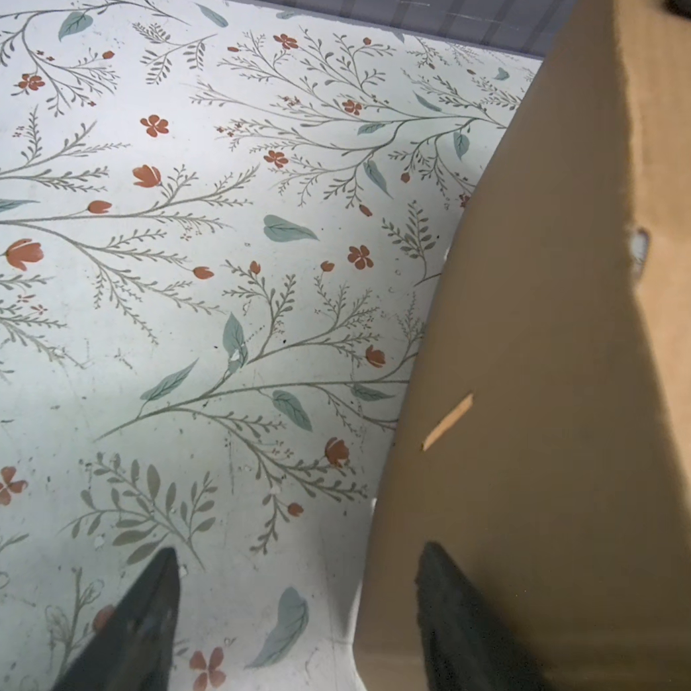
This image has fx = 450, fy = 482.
the cardboard at pixel (670, 488) horizontal side vs hand: right
the cardboard at pixel (670, 488) depth (from camera): 56 millimetres
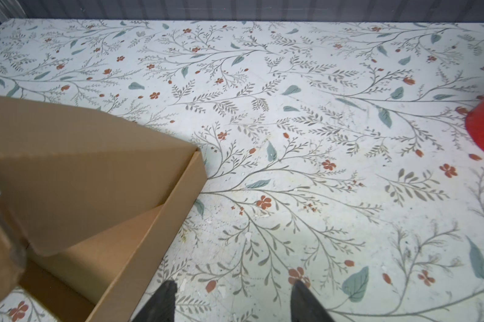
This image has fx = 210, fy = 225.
the box at pixel (99, 182) horizontal side vs hand: left
the box at pixel (99, 182) depth (from camera): 117 millimetres
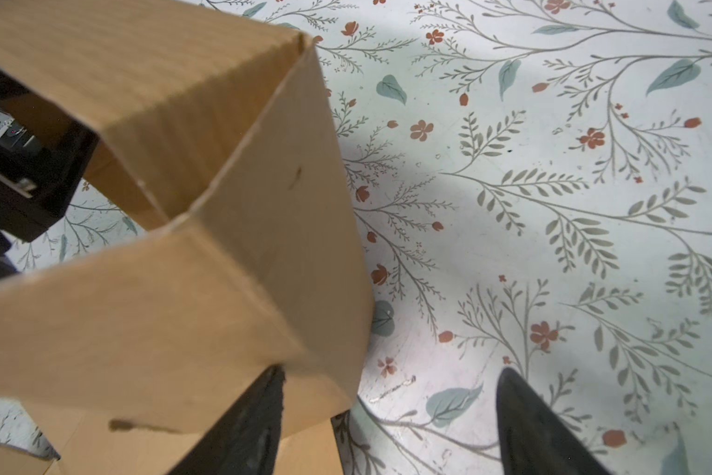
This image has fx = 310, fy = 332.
the cardboard at pixel (190, 127) horizontal side vs hand: left
the cardboard at pixel (190, 127) depth (from camera): 59 millimetres
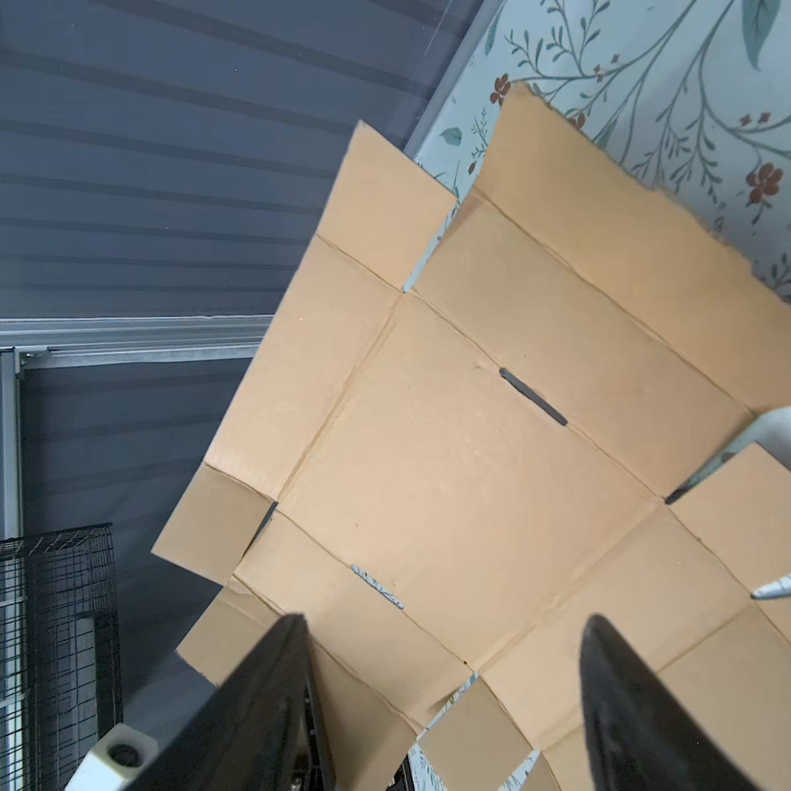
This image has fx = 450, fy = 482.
the box at pixel (463, 435) horizontal side vs hand: right
the box at pixel (463, 435) depth (from camera): 219 millimetres
